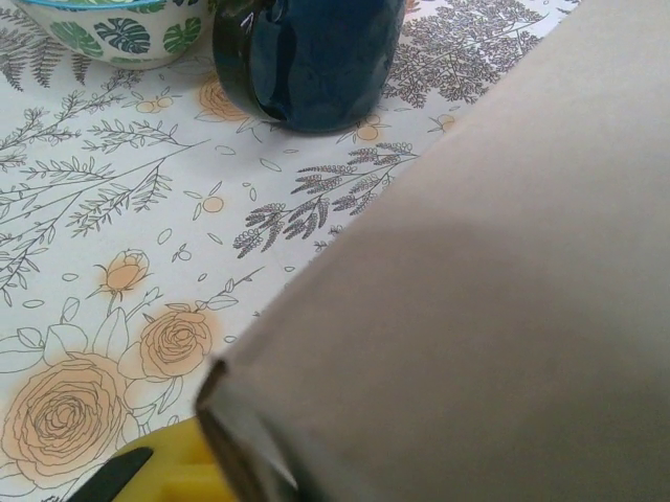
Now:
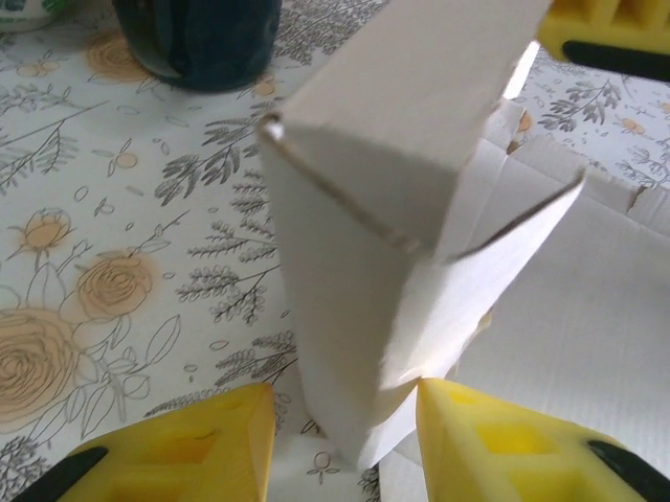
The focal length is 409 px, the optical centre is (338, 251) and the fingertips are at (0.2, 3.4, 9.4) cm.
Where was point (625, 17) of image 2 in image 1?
out of view
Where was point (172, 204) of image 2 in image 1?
[248, 257]
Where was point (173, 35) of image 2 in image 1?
[275, 78]
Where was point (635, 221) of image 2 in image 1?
out of view
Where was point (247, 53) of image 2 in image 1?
[351, 97]
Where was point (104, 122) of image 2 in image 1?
[200, 162]
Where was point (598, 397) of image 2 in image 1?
out of view
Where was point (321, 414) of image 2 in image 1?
out of view
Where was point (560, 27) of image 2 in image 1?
out of view
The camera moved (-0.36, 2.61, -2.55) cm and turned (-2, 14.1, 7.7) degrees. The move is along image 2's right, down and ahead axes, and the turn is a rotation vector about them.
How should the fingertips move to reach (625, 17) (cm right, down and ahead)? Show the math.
In image 1: out of view, so can't triangulate
Estimated depth: about 9.6 cm
Right of the camera = (x - centre x) * depth / focal length = (625 - 338) * 9.6 / 409 = 6.7 cm
Down from the camera = (y - centre y) * depth / focal length = (17 - 251) * 9.6 / 409 = -5.5 cm
From the fingertips = (right, down, depth) - fingertips = (6.7, -5.5, 9.6) - (0.2, 3.4, 9.4) = (6.5, -8.9, 0.2) cm
Between the fingers? no
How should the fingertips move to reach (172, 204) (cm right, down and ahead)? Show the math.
In image 1: (248, 257)
Lens distortion: small
Without the rotation = (248, 257) rotated by (2, -14.1, -7.7) degrees = (135, 263)
Shift in y = 263 - 204 = 59 px
Pixels from centre = 263 - 251 = 12 px
Depth = (focal length * move down - pixels from centre * move ahead) / shift = (409 * 2.61 - 12 * (-2.55)) / 59 = (1067.49 - (-30.6)) / 59 = 1098.09 / 59 = 18.6 cm
Right of the camera = (x - centre x) * depth / focal length = (172 - 338) * 18.6 / 409 = -7.5 cm
Down from the camera = (y - centre y) * depth / focal length = (204 - 251) * 18.6 / 409 = -2.1 cm
From the fingertips = (right, down, depth) - fingertips = (-7.5, -2.1, 18.6) - (0.2, 3.4, 9.4) = (-7.7, -5.5, 9.2) cm
Between the fingers? no
